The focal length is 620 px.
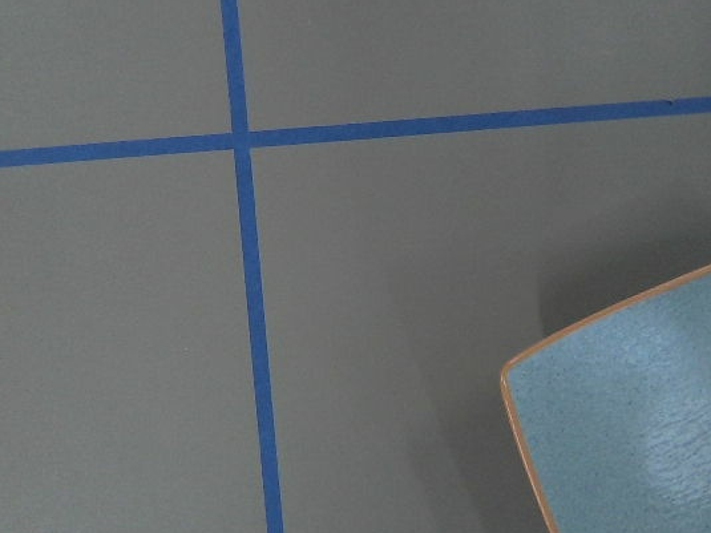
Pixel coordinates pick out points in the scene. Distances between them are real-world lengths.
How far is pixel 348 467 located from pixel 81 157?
0.828ft

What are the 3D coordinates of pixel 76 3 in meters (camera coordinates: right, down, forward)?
(-0.170, -0.160, 0.375)

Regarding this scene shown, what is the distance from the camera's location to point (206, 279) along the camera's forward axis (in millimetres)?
380

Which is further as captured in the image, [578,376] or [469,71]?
[469,71]

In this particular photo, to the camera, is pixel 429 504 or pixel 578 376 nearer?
pixel 578 376

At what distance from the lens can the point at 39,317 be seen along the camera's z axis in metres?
0.376

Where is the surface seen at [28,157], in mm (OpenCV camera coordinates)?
(-199, -66, 375)

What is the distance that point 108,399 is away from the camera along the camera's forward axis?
378 millimetres

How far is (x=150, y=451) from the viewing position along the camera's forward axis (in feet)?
1.246

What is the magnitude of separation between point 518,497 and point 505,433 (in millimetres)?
42

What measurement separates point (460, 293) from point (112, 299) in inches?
8.48

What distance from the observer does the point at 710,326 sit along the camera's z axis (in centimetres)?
33.6

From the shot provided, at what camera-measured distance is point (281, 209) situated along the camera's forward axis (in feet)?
1.252

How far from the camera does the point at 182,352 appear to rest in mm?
380

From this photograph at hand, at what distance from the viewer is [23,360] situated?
37.6 cm

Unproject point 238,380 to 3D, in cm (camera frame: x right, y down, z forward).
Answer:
(-7.3, 7.1, 38.2)

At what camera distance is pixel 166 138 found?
14.90 inches

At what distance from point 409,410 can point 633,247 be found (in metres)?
0.174

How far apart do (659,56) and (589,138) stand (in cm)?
6.9

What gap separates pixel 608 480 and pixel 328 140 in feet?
0.828
